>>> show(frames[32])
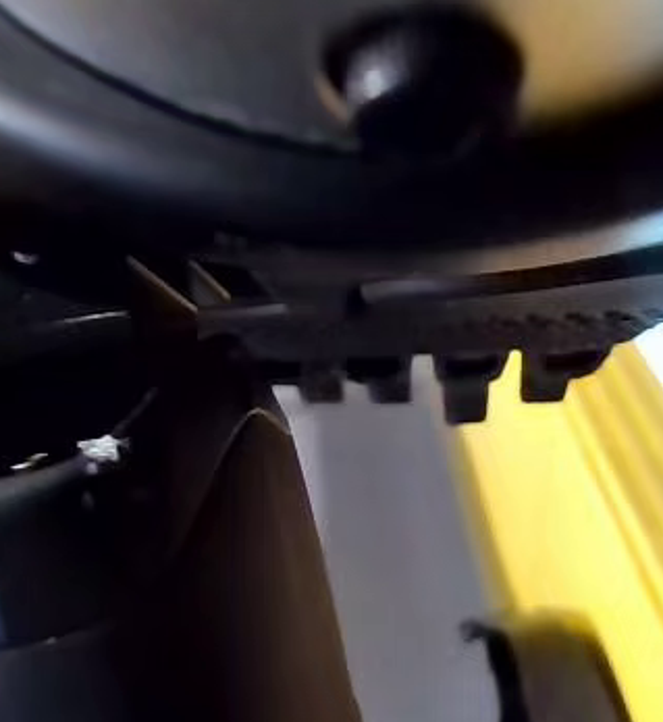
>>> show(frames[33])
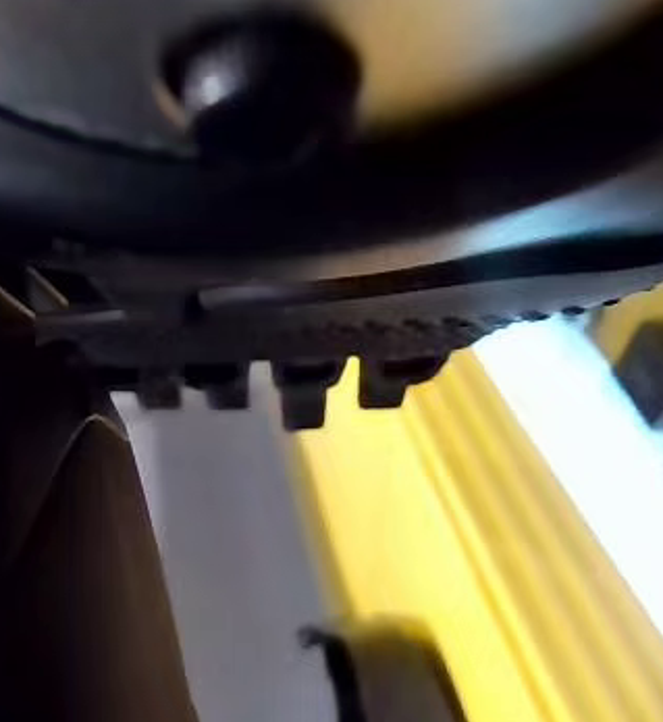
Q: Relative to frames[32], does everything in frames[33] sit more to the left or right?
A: left
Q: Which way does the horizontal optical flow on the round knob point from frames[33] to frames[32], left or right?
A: right
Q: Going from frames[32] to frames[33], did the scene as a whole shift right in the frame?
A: no
